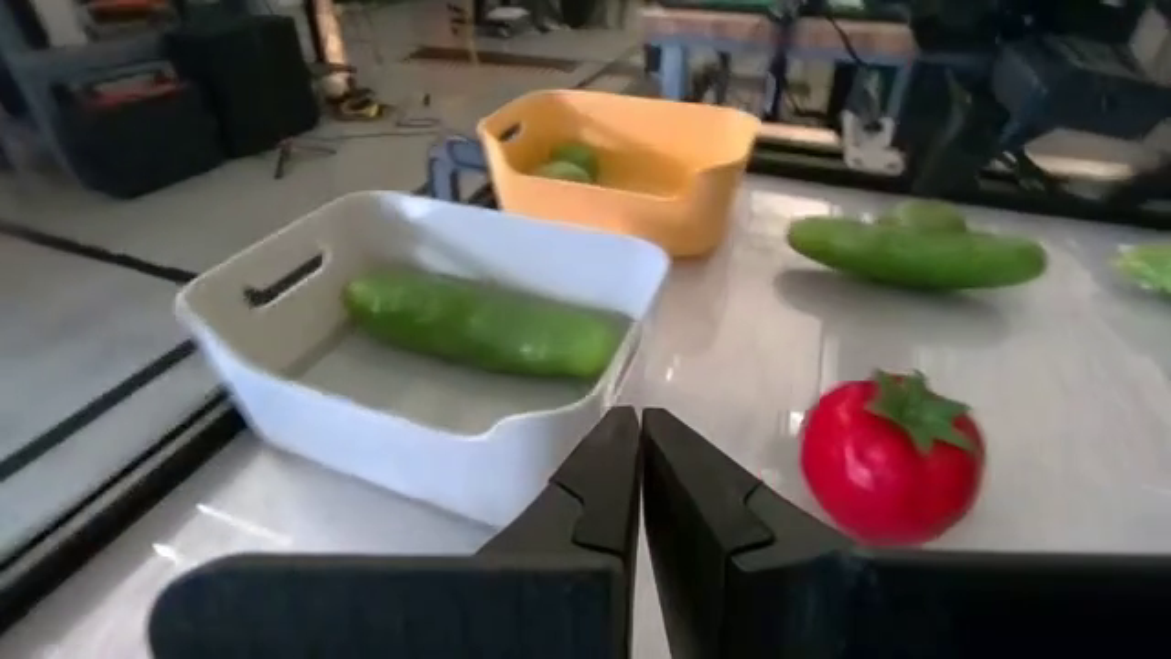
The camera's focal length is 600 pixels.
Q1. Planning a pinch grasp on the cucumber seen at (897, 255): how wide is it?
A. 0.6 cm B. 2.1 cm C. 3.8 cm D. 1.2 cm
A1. C

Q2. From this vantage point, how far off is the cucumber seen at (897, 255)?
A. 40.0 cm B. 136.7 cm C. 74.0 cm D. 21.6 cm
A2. A

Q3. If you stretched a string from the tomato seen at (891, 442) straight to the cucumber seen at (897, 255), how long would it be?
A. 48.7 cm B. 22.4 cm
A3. B

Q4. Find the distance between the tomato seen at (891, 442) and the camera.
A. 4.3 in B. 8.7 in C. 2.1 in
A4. B

